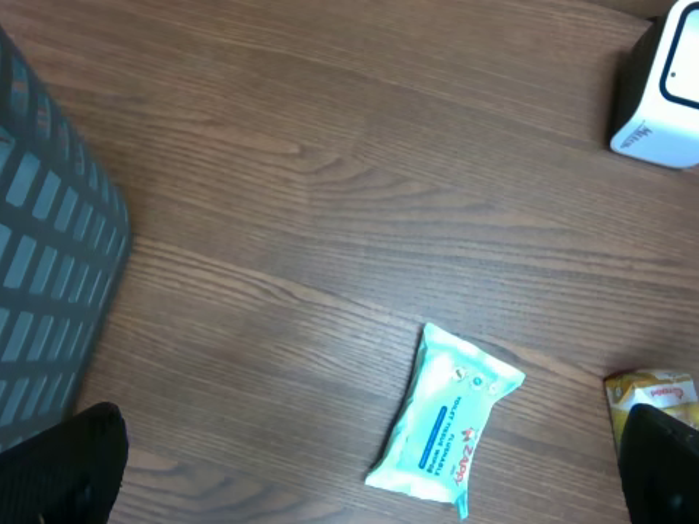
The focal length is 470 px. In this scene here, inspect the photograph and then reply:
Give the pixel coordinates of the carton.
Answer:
[653, 393]

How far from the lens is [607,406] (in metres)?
0.396

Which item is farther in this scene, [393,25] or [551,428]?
[393,25]

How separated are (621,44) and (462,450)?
43.5 cm

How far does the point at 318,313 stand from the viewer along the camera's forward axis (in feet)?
1.315

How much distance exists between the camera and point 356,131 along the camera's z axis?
1.439 ft

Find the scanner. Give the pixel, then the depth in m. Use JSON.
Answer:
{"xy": [688, 80], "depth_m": 0.393}

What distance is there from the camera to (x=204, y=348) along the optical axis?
1.280 ft

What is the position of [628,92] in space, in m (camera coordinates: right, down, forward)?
(0.264, -0.161, 0.435)

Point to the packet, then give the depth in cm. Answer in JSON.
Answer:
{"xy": [447, 419], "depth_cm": 36.3}

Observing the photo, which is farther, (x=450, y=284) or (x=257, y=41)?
(x=257, y=41)

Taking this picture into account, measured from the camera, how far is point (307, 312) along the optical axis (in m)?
0.401

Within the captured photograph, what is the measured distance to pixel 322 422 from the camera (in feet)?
1.254

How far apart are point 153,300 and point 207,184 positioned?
11.0 cm

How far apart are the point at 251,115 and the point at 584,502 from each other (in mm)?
441

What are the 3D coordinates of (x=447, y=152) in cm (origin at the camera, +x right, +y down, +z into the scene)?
(9.2, -10.3, 43.9)

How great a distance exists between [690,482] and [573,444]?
0.364m

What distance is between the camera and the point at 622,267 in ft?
1.394

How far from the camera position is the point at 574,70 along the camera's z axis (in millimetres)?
467
